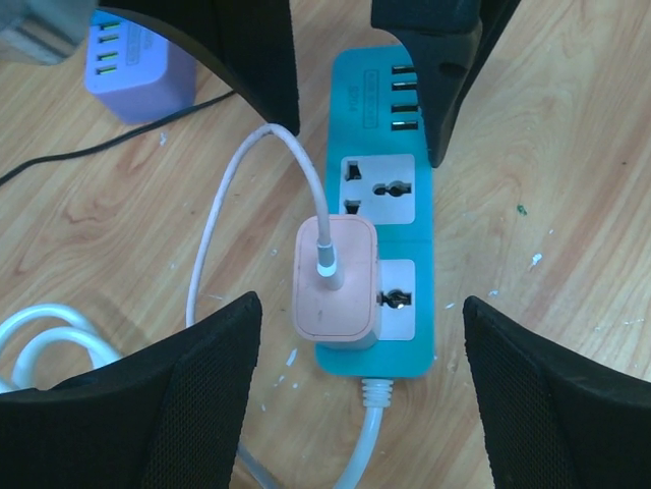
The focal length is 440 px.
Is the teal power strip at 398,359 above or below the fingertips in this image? below
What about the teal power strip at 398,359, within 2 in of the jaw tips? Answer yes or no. yes
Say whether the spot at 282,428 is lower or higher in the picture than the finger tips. lower
